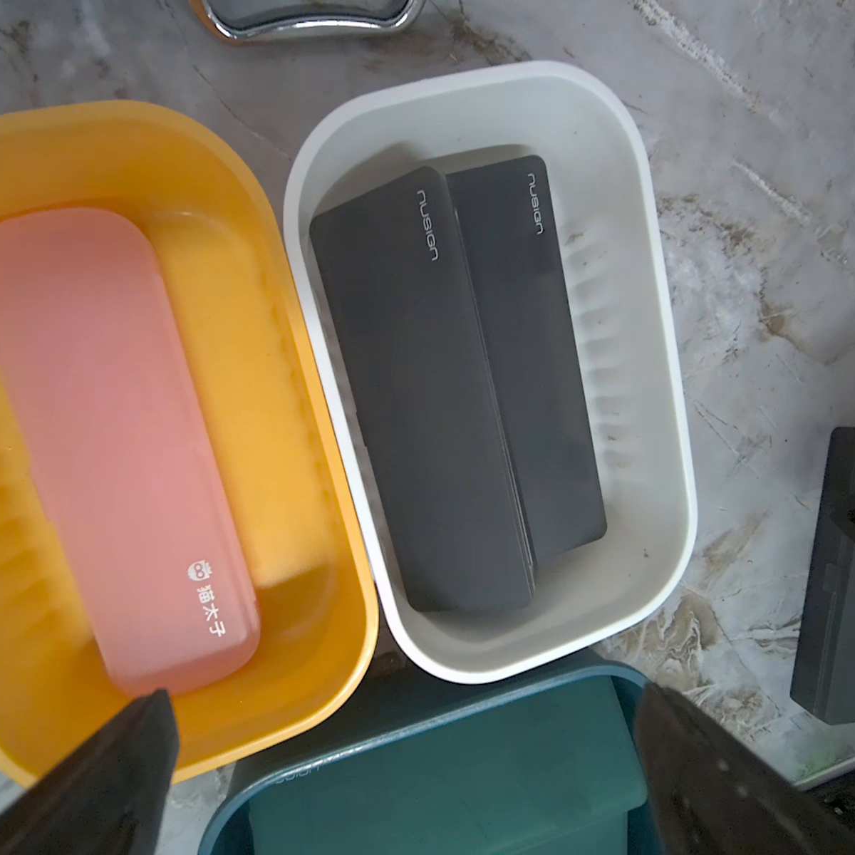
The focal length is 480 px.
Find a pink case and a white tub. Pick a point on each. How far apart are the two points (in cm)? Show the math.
Pink case: pixel (65, 277), depth ≈ 20.8 cm
White tub: pixel (506, 111), depth ≈ 20.8 cm
Offset in the image plane ≈ 20.3 cm
Depth offset = 20.8 - 20.8 = 0.0 cm
Total distance = √(offset in the image plane² + depth offset²) = √(20.3² + 0.0²) = 20.3 cm
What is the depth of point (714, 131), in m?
0.288
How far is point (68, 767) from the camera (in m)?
0.073
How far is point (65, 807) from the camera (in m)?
0.066
